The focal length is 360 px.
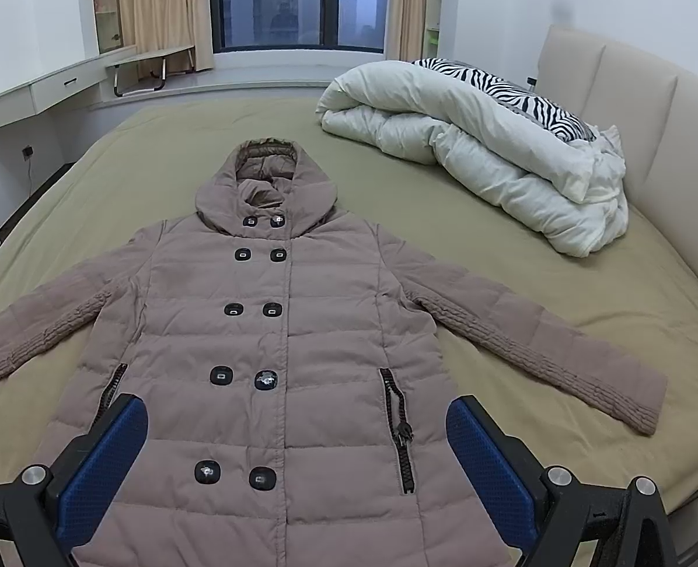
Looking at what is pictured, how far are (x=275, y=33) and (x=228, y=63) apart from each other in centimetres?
48.6

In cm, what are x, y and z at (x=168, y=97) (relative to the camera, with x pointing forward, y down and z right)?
(198.7, -129.0, -116.7)

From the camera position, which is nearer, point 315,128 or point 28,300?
point 28,300

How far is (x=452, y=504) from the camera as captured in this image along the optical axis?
11.84 inches

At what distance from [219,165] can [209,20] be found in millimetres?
2375

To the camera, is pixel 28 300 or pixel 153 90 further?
pixel 153 90

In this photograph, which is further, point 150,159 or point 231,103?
point 231,103

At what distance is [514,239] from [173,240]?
2.310 feet

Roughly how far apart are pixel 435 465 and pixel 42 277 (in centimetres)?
71.3

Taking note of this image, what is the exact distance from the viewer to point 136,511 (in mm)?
260

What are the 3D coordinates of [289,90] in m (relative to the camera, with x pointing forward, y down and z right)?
(2.092, -1.261, -0.347)

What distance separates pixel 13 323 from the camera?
0.395 m

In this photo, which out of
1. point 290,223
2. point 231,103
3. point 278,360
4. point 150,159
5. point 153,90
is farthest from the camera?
point 153,90

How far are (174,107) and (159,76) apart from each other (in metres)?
1.295

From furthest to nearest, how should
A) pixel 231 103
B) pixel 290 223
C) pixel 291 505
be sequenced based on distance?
pixel 231 103 > pixel 290 223 > pixel 291 505

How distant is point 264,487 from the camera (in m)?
0.299

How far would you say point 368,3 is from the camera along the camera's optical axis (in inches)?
91.73

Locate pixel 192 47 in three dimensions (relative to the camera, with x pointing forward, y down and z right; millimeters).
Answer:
(2303, -1980, -1204)

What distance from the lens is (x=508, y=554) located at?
0.863ft

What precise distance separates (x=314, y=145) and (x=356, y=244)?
0.555m

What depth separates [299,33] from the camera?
2.516m

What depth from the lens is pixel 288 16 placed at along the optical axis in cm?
240.4

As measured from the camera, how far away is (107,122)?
1945 millimetres
